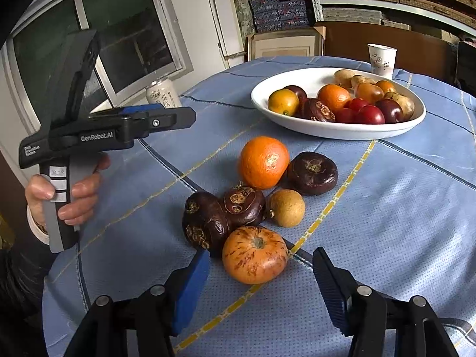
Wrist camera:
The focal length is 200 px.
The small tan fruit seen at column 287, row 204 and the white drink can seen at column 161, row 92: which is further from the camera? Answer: white drink can
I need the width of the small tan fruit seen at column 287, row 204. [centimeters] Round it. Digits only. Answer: 3
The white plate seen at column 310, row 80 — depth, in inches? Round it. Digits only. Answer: 13
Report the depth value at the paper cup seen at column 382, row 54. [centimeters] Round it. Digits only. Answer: 31
